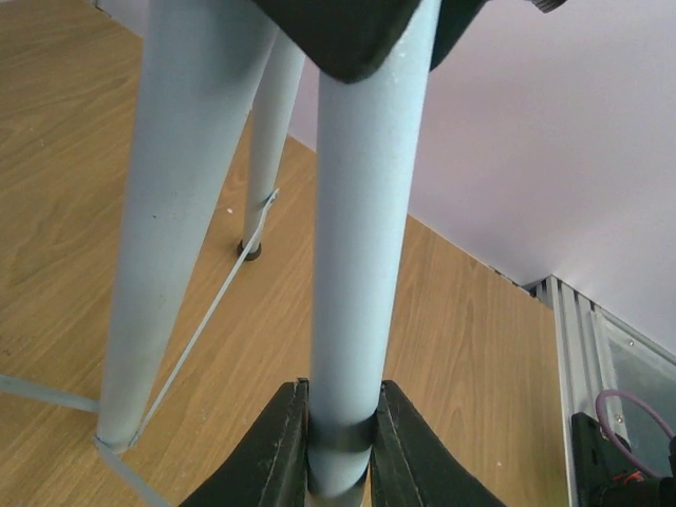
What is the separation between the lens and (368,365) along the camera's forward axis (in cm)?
7.4

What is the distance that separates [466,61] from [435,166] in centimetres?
12.8

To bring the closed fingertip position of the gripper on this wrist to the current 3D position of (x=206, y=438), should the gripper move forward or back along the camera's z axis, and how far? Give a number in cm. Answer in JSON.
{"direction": "forward", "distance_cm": 16.5}

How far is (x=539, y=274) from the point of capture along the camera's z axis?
1.919 feet

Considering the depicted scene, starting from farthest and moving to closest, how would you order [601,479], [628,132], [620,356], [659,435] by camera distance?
[620,356]
[659,435]
[628,132]
[601,479]

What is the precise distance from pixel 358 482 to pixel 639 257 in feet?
1.88

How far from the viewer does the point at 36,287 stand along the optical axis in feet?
0.87

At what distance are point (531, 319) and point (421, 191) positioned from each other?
0.21m

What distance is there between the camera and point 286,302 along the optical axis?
0.35 m

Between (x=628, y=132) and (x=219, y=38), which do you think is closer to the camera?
(x=219, y=38)

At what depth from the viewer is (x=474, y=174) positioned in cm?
51.5

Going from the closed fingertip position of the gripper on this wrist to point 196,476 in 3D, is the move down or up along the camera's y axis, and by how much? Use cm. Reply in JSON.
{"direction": "down", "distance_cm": 9.6}

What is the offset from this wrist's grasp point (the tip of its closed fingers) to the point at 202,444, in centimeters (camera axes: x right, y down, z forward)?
(-8.4, 8.2, 16.1)

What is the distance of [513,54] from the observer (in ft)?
1.37

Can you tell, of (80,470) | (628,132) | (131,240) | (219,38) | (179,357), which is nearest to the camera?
(219,38)

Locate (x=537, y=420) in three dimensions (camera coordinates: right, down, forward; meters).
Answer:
(0.196, 0.160, 0.402)

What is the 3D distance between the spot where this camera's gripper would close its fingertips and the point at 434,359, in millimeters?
313

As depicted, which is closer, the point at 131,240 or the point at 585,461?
the point at 131,240

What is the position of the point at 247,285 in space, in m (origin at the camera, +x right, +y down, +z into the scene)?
(-0.073, 0.023, 0.342)

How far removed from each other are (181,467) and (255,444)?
0.22 meters

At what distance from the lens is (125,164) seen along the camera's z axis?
0.36 m

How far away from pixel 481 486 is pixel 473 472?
0.33 m

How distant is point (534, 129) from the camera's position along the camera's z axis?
1.504 feet

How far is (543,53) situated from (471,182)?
0.530 ft

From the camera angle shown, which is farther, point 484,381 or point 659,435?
point 659,435

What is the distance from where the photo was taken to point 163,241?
92 mm

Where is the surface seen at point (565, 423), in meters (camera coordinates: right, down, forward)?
(0.232, 0.167, 0.416)
